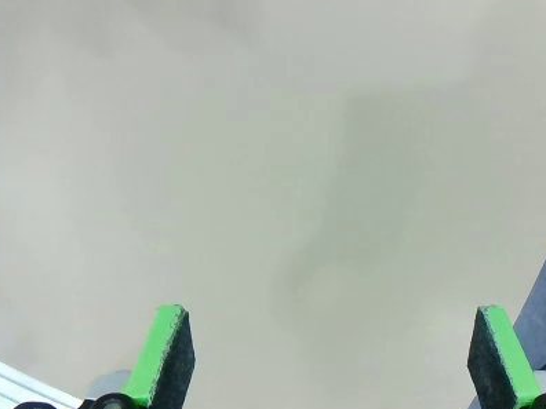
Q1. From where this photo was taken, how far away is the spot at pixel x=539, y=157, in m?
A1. Depth: 0.317 m.

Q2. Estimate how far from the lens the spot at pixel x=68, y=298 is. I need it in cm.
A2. Its depth is about 34.8 cm.

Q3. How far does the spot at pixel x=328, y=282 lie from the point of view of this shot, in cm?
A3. Somewhere near 34.0 cm.

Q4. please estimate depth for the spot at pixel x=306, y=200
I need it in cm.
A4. About 32.8 cm.

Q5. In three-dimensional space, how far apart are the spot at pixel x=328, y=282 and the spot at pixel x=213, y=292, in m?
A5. Close to 0.080 m.

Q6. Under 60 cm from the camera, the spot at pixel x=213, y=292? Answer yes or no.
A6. yes

